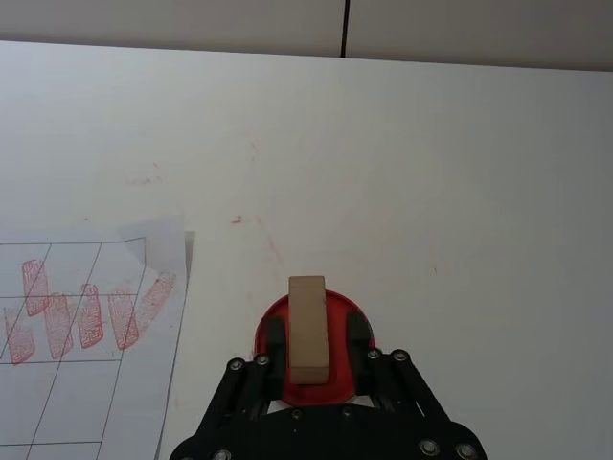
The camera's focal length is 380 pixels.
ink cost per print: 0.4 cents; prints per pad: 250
<question>Give the depth of the white table at (431, 192) relative to the camera. Round it.</question>
<answer>Looks like 0.29 metres.</answer>
<question>Give the 3D distance separating the white table at (431, 192) and point (474, 29). Round it.</question>
<answer>Roughly 0.21 metres in a straight line.</answer>
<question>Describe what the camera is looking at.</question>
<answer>A black gripper is holding a light brown block with a round red part beneath it, over a white surface. On the left is a white sheet with a printed grid and several red marks on it. Faint red smudges are scattered on the white surface.</answer>
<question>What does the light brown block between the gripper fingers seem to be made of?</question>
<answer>Wood, by the look of it</answer>
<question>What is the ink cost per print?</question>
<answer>The ink cost per print is 0.4 cents.</answer>
<question>What's the camera-distance offset of point (474, 29) beyond point (274, 351)? Round it.</question>
<answer>Depth difference is 0.23 metres.</answer>
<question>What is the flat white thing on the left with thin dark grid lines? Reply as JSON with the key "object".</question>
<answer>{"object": "sheet of paper"}</answer>
